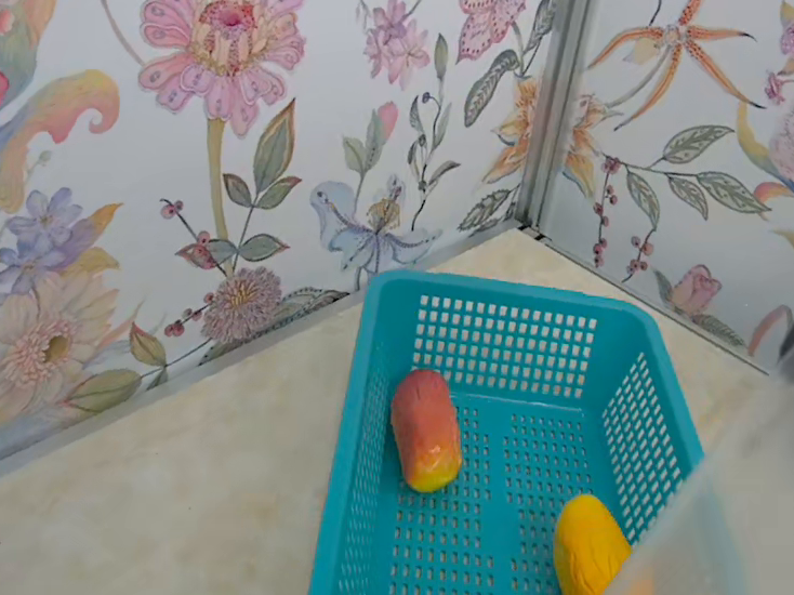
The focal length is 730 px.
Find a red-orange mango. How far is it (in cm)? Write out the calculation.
Location: (424, 428)
Edge pixels: (413, 370), (439, 489)
Apparent size = √((439 − 413)² + (489 − 370)²) = 122 px
Real size ≈ 10.3 cm
Depth = focal length × real size ÷ apparent size = 730 × 10.3 ÷ 122 = 61.6 cm
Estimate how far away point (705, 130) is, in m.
0.860
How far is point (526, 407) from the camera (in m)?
0.690
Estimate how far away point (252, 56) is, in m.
0.605
